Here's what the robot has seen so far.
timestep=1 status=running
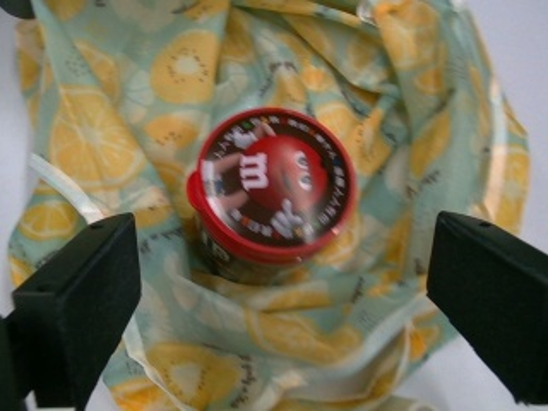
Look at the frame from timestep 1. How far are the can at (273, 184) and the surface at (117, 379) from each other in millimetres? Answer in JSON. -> {"answer_mm": 111}
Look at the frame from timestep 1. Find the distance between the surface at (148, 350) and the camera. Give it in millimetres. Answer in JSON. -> {"answer_mm": 157}
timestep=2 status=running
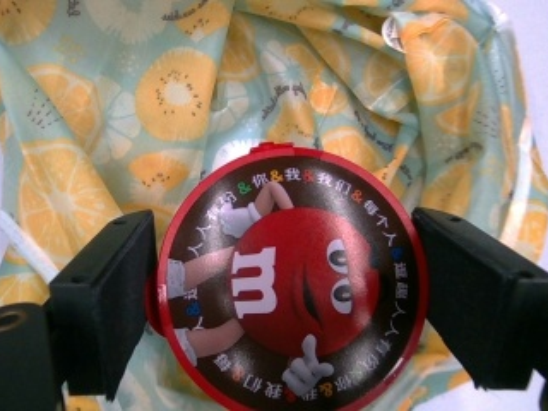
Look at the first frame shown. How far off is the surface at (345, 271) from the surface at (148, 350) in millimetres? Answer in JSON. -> {"answer_mm": 111}
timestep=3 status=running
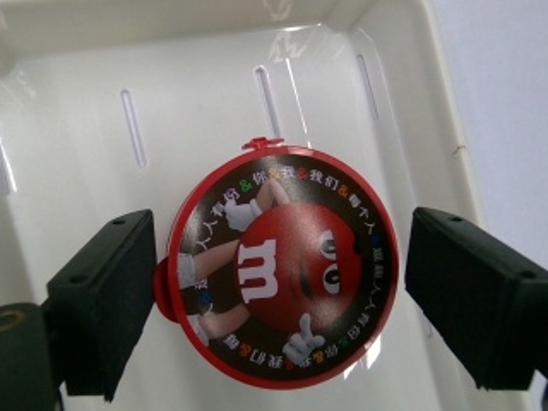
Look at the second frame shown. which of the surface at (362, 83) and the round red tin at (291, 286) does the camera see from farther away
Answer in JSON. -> {"answer": "surface at (362, 83)"}
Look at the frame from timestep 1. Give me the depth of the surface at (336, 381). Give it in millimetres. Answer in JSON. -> {"answer_mm": 152}
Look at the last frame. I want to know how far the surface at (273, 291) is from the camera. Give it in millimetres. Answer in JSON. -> {"answer_mm": 83}
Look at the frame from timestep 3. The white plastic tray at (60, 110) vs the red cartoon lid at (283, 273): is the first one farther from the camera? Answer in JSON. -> {"answer": true}
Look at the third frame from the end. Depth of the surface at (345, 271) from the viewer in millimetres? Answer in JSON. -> {"answer_mm": 210}
